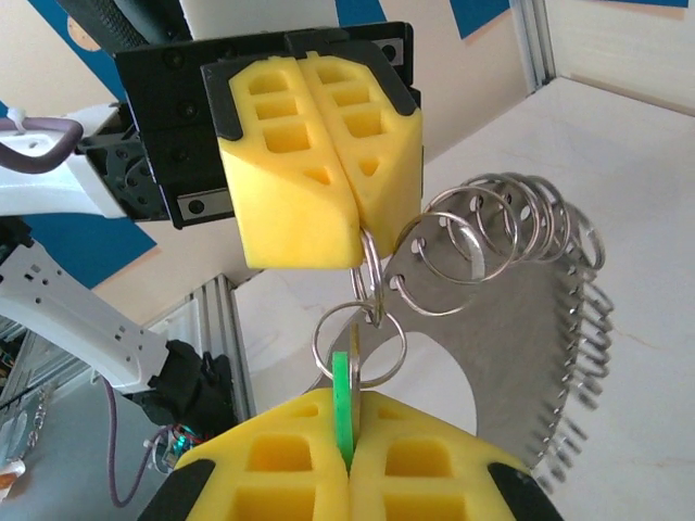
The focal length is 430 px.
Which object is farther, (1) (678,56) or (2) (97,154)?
(1) (678,56)

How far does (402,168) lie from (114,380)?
19.01 inches

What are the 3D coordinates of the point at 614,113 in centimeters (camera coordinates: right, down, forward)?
(40.4, -22.1, 63.6)

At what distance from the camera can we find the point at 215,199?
0.536 feet

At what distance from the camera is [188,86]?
0.14 m

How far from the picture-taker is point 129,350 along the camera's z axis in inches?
18.42

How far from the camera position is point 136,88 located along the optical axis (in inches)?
5.18

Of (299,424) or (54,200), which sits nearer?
(299,424)

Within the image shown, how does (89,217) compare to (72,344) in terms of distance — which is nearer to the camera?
(72,344)

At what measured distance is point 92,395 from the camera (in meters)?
0.77

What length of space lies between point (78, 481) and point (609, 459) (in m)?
0.71

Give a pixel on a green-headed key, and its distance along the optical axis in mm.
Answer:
(343, 403), 69 mm

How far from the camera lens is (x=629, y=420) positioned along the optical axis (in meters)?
0.37

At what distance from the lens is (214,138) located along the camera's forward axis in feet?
0.48

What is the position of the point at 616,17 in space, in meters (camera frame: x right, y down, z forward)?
(0.385, -0.345, 0.601)

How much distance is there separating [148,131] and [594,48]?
2.496 ft

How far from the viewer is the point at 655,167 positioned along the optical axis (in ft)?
1.76

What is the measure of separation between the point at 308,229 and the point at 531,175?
619mm
